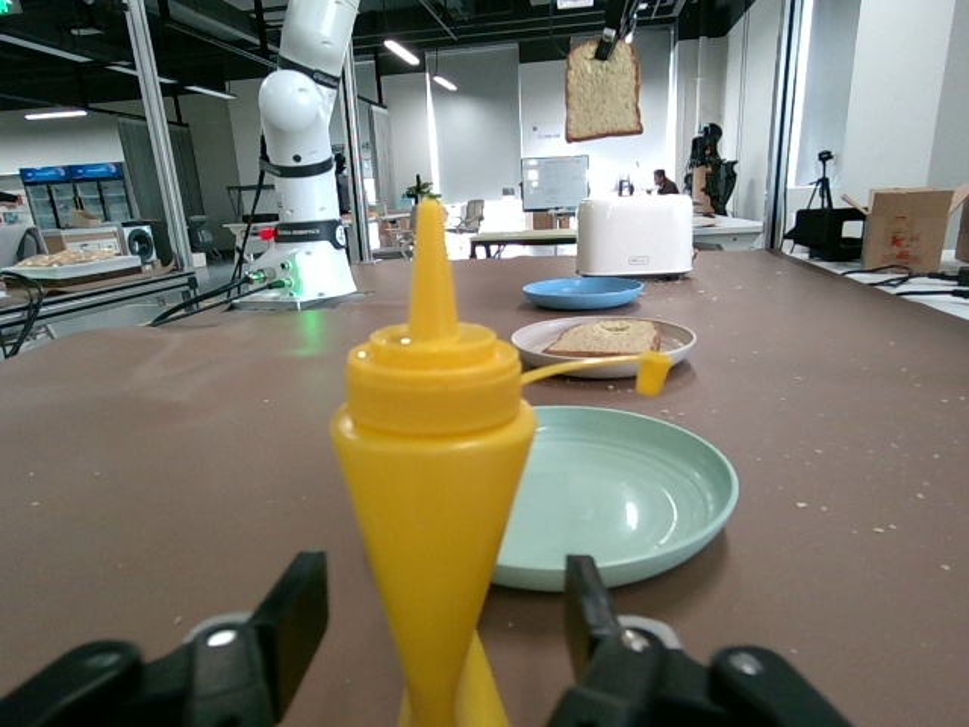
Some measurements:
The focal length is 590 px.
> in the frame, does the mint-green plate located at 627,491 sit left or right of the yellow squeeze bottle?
right
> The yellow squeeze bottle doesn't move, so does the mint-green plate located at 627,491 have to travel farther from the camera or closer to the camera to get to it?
closer
